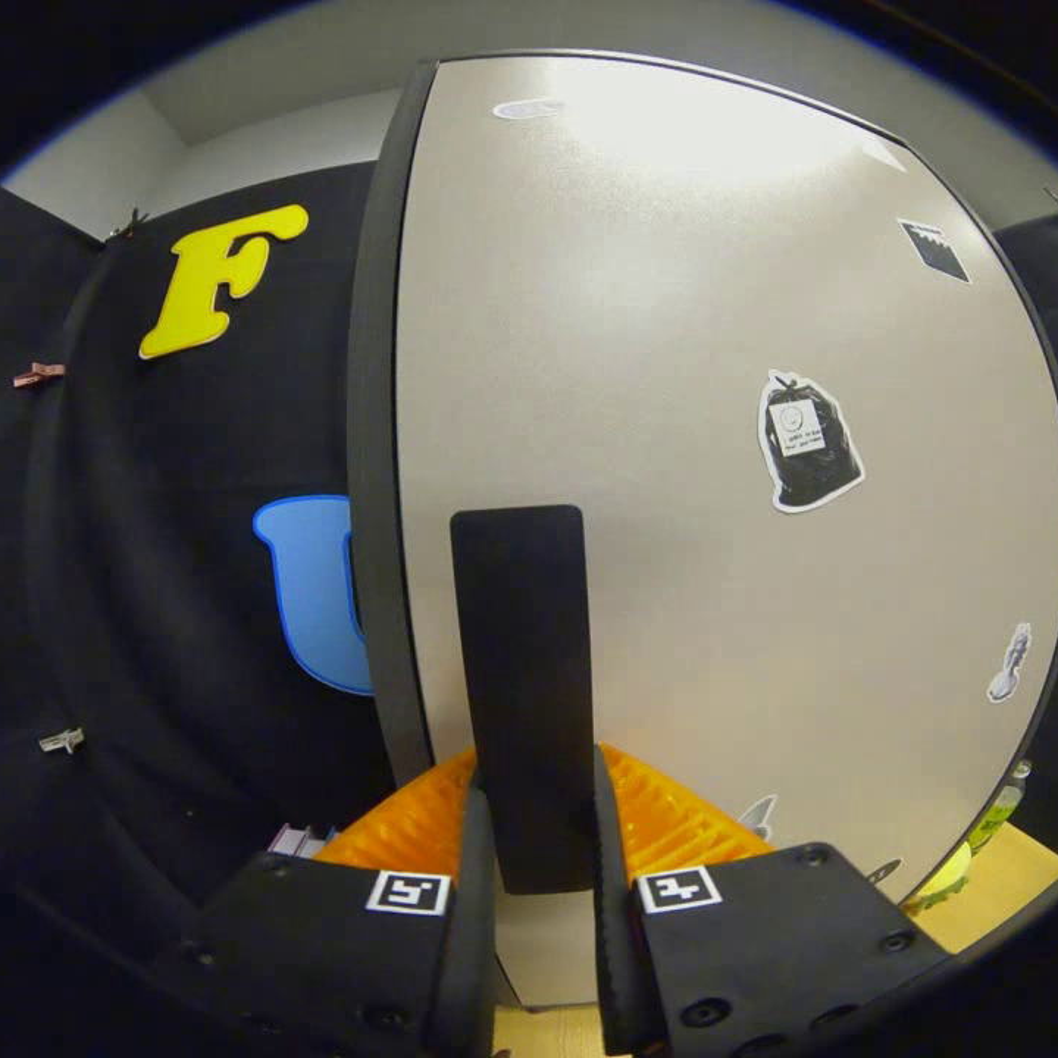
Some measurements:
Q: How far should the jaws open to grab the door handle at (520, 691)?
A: 2.7 cm
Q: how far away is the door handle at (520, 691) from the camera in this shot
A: 10.4 cm
